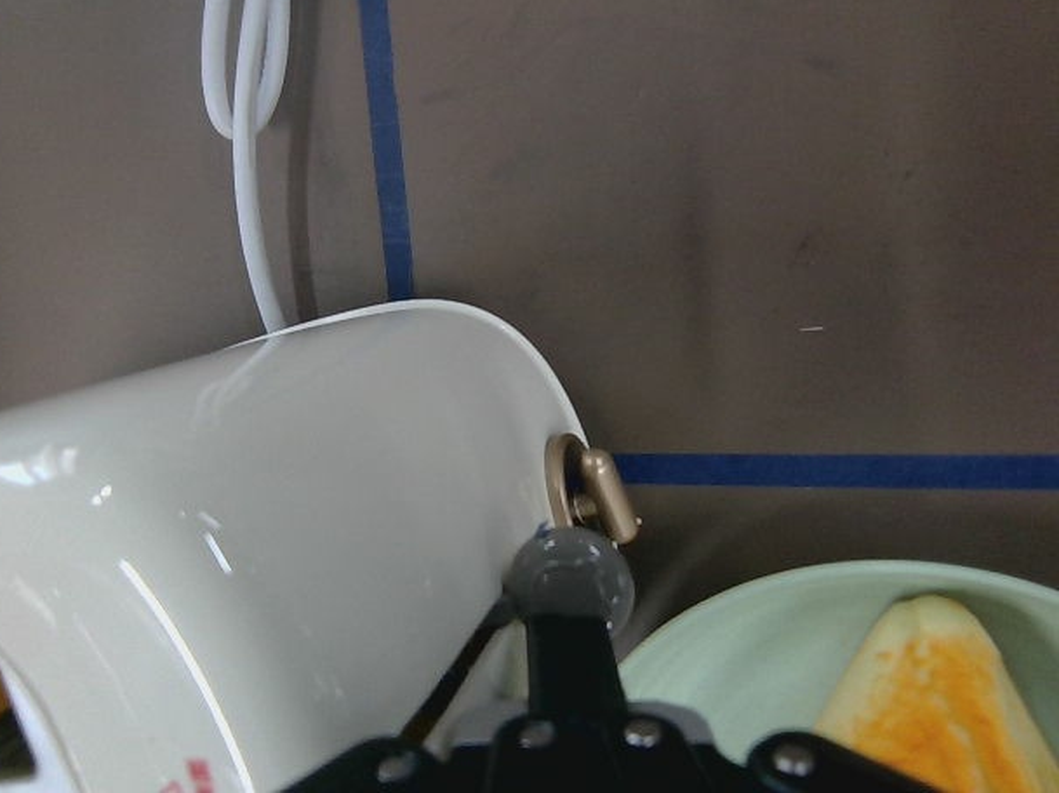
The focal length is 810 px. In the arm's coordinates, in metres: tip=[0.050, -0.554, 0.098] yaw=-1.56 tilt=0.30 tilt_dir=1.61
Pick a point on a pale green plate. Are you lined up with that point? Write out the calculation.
Pale green plate: pixel (755, 658)
Where the gripper would land: (638, 519)
Gap right in the image: about 0.036 m
Gap up in the image: about -0.040 m
Image right, in the arm's axes = (cos(yaw), sin(yaw)) = (cos(-1.56), sin(-1.56)) = (0.011, -1.000)
Image up, in the arm's axes = (-sin(yaw), cos(yaw)) = (1.000, 0.011)
Move = gap right * image right + gap up * image up = 0.036 * (0.011, -1.000) + (-0.040) * (1.000, 0.011) = (-0.040, -0.036) m
New position = tip + move = (0.050, -0.554) + (-0.040, -0.036) = (0.010, -0.590) m
Distance to move = sqrt((-0.040)^2 + (-0.036)^2) = 0.054 m
Lined up (within 0.02 m)? 0.054 >= 0.02, so no
